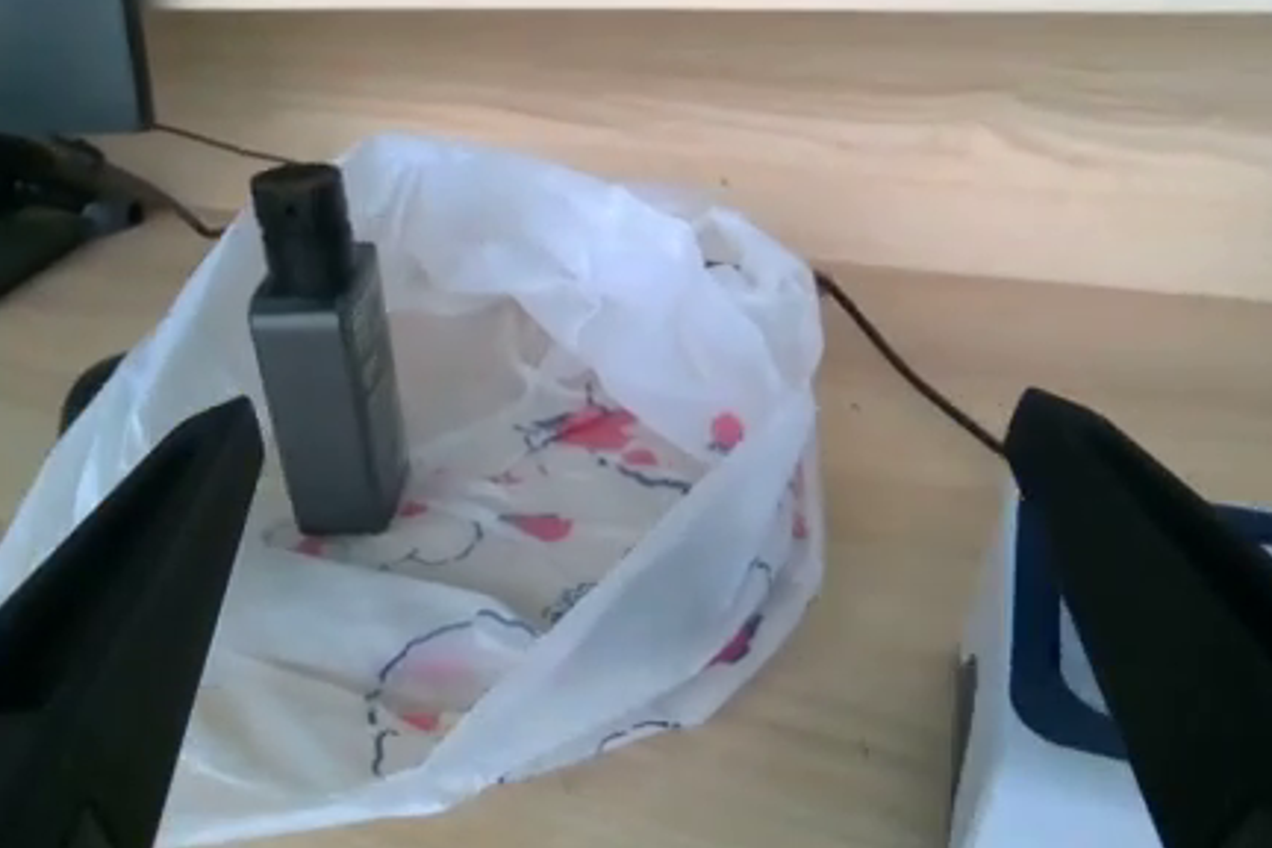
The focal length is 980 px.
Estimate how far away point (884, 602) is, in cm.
34.2
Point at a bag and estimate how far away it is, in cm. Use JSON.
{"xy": [608, 610], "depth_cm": 29.3}
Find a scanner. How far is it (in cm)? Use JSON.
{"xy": [1105, 790], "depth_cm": 20.7}
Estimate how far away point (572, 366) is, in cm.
46.6
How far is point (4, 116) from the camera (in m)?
0.545
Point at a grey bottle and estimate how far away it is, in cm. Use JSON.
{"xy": [325, 363], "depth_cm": 33.9}
